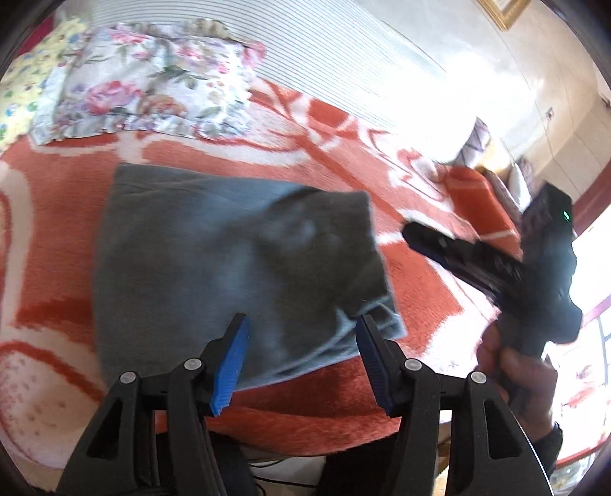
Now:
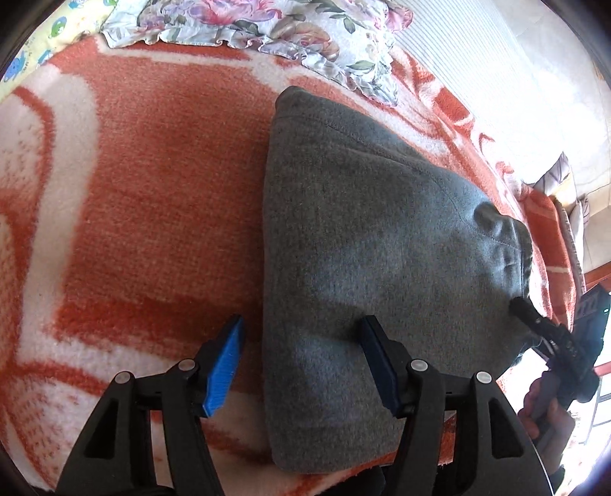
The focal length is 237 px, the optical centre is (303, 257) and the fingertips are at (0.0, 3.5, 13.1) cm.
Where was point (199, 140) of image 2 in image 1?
[81, 211]
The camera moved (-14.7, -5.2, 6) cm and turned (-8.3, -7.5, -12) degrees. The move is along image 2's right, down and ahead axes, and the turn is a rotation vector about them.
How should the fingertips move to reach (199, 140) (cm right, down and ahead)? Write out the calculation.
Same point in image 1: (81, 211)
Lens distortion: too large to triangulate
Depth ~ 14.2 cm
Right of the camera ~ -7.4 cm
Down from the camera ~ -8.4 cm
From the fingertips = (right, down, depth) - fingertips = (-7.4, -8.4, 14.2) - (0.0, 3.5, 13.1) = (-7.4, -11.9, 1.1) cm
Between the fingers? no
